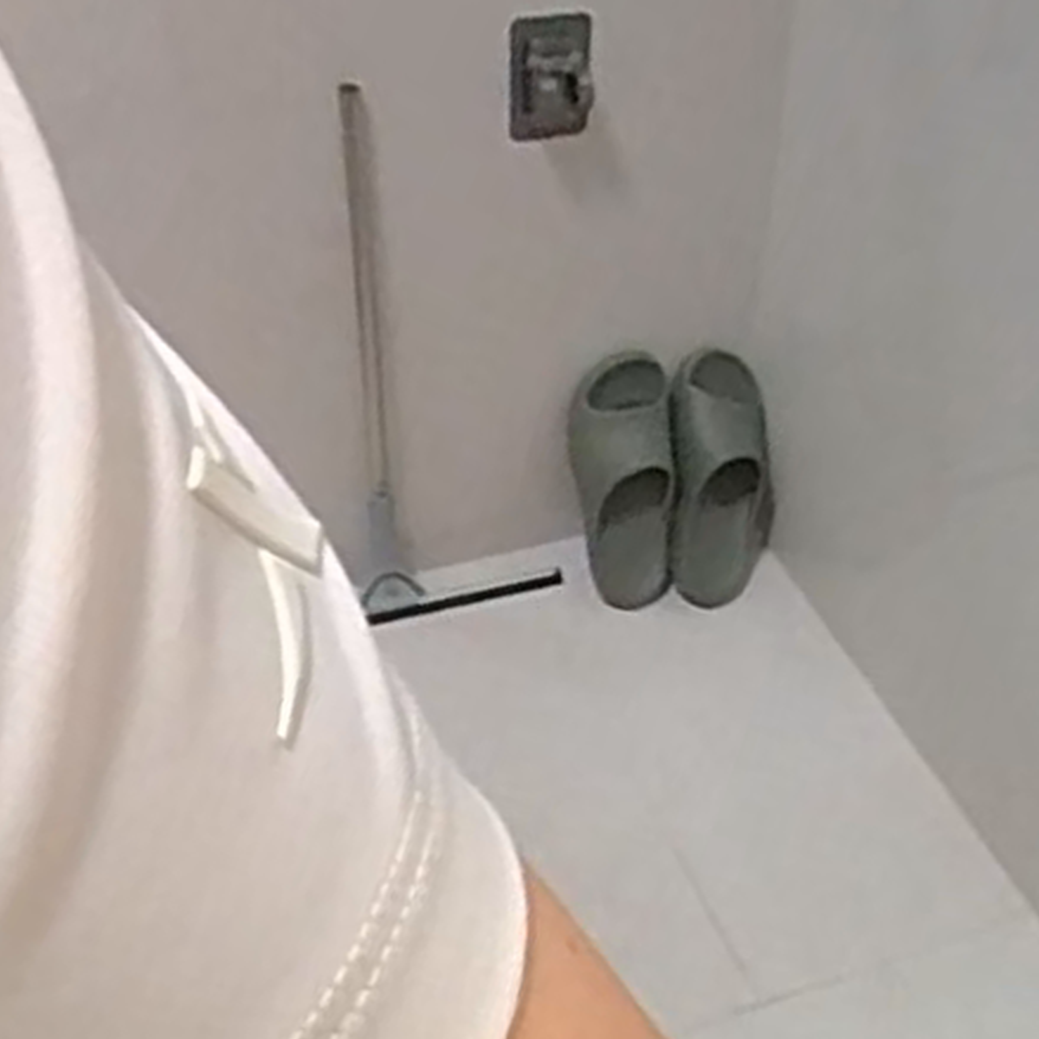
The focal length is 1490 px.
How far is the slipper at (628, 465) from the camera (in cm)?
162.8
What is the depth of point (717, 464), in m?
1.582
